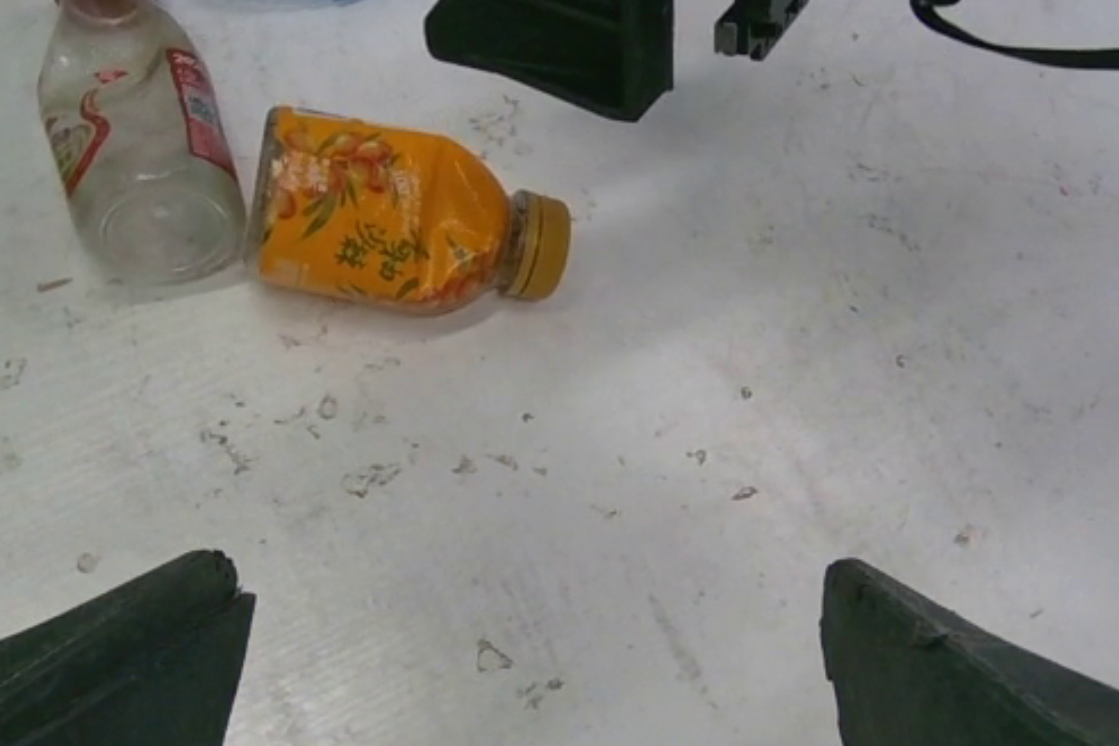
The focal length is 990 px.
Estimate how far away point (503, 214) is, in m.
0.37
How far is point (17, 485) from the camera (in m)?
0.34
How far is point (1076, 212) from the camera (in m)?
0.49
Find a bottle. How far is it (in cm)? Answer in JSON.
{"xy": [128, 103], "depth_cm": 34.1}
